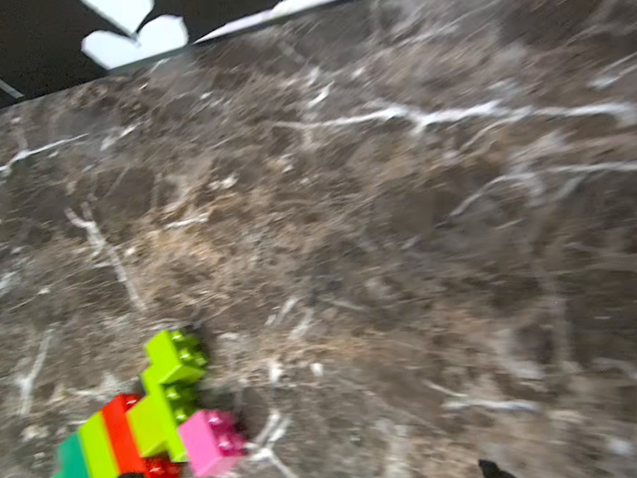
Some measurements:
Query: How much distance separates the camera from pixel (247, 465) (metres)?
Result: 0.262 metres.
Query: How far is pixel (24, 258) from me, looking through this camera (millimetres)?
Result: 413 millimetres.
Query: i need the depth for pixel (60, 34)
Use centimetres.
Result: 49.6 centimetres.
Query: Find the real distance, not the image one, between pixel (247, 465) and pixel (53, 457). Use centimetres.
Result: 17.1 centimetres.
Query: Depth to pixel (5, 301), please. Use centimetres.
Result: 39.7 centimetres.
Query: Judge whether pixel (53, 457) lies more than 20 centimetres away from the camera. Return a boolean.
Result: True
